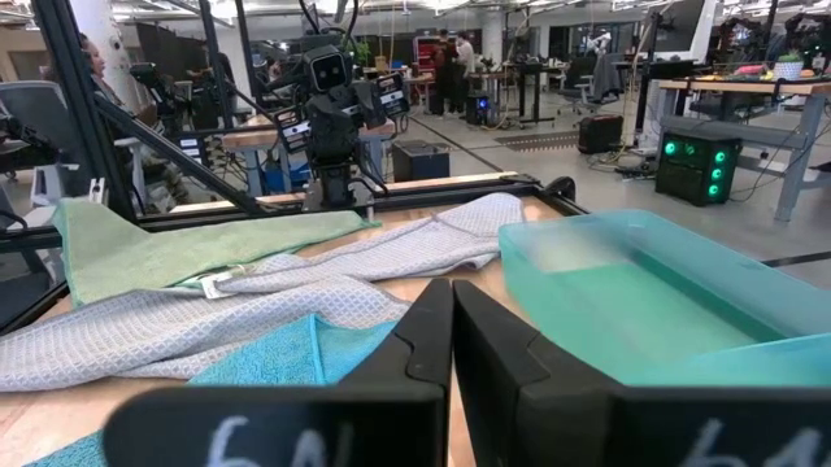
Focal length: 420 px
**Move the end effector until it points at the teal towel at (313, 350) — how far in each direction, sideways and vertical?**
Left by 0.097 meters, down by 0.168 meters

